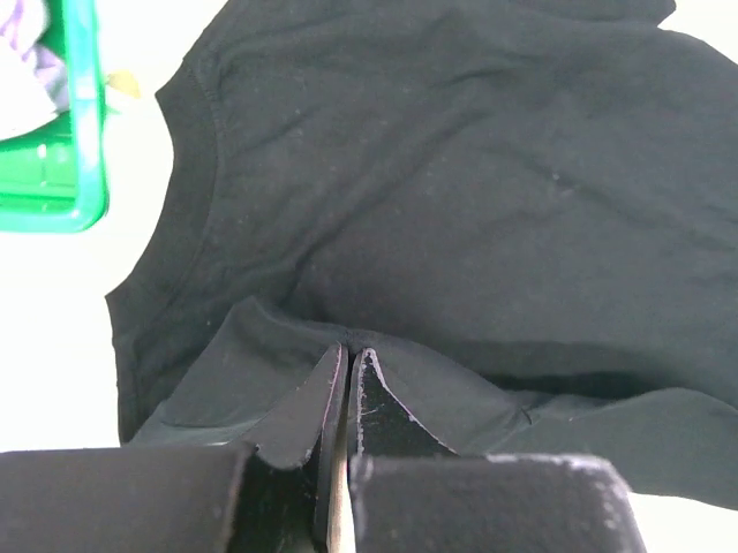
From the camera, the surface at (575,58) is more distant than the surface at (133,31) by 0.067 meters.
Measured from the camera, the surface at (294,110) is 0.275 meters away.
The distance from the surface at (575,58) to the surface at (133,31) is 0.283 meters.
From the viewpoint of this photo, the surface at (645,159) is 0.343 meters away.
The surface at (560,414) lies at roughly 0.358 meters from the camera.
